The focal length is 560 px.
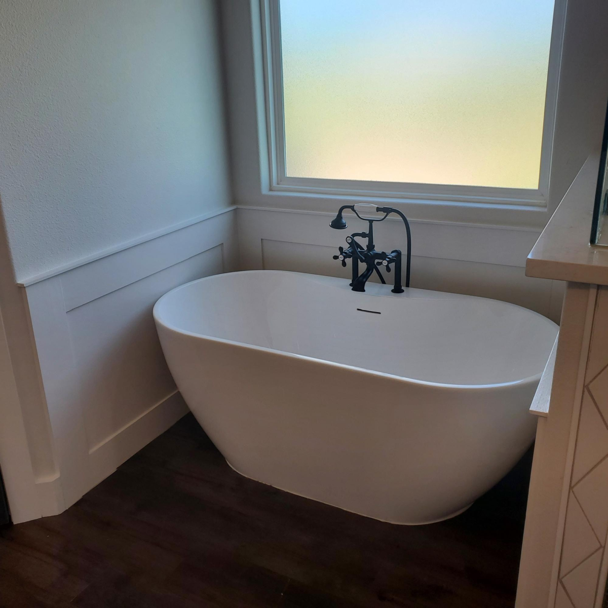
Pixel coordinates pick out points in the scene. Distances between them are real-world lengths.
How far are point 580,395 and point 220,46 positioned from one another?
211 cm

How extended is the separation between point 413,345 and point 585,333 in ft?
4.39

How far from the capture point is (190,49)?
7.40ft

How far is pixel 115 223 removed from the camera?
2.00m

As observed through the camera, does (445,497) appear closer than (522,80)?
Yes

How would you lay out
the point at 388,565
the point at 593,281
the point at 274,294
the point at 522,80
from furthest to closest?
the point at 274,294
the point at 522,80
the point at 388,565
the point at 593,281

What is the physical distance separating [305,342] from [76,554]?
3.85 ft

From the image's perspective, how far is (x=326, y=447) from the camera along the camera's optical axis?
1.78m

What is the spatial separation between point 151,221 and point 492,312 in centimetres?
133

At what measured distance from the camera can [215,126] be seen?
246 centimetres

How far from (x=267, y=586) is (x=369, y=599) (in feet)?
0.95

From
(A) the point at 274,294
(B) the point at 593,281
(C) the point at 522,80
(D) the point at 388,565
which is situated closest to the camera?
(B) the point at 593,281

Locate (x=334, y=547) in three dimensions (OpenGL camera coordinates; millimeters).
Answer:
(93, -754, -1741)

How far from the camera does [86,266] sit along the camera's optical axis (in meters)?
1.88

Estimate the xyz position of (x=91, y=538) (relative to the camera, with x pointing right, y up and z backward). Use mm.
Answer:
(-682, -754, -1809)

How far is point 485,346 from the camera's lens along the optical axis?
2090 millimetres

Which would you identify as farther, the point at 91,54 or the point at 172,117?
the point at 172,117

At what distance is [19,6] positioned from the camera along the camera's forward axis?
1.57 meters

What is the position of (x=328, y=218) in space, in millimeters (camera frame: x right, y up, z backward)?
(104, 373, -2441)

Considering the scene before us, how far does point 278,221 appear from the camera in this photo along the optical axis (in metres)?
2.56

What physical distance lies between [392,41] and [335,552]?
6.19ft

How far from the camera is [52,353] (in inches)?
70.7

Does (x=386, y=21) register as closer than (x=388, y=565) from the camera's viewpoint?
No
